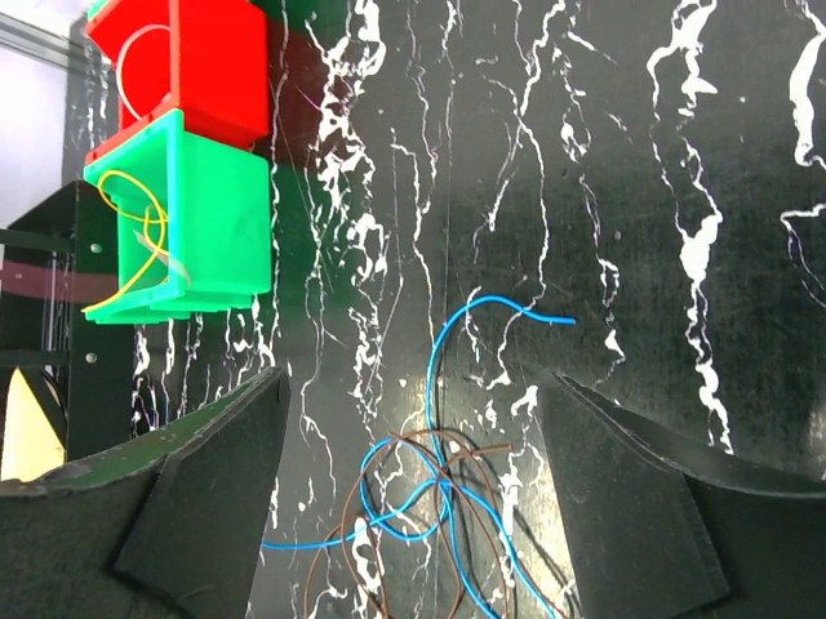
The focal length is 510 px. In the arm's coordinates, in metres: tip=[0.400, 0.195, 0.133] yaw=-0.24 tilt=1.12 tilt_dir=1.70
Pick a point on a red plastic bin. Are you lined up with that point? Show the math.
Red plastic bin: pixel (196, 58)
Spot straight below the gripper: (562, 378)
Error right in the image: about -0.209 m
Error up in the image: about 0.210 m
Image right, in the arm's axes = (cos(yaw), sin(yaw)) = (cos(-0.24), sin(-0.24)) = (0.971, -0.238)
Image up, in the arm's axes = (-sin(yaw), cos(yaw)) = (0.238, 0.971)
Move = error right * image right + error up * image up = -0.209 * (0.971, -0.238) + 0.210 * (0.238, 0.971) = (-0.153, 0.254) m
Target = tip + move = (0.400, 0.195) + (-0.153, 0.254) = (0.247, 0.449) m
Length of the move = sqrt((-0.153)^2 + 0.254^2) = 0.297 m
Lined up (within 0.02 m)? 0.297 >= 0.02, so no
